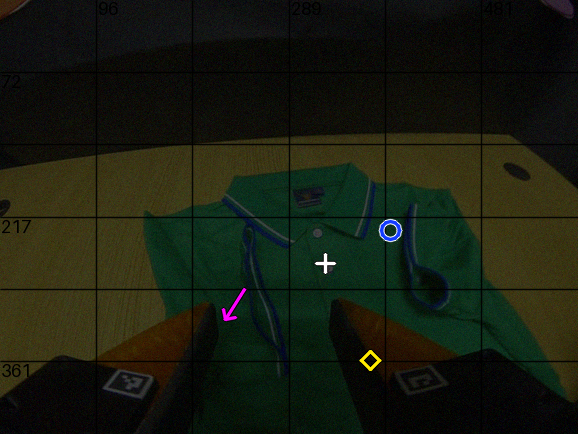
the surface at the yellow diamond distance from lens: 0.085 meters
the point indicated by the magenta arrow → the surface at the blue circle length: 0.204 meters
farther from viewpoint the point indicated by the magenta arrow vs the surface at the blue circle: the surface at the blue circle
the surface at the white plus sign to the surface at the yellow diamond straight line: 0.171 meters
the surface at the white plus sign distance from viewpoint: 0.256 meters
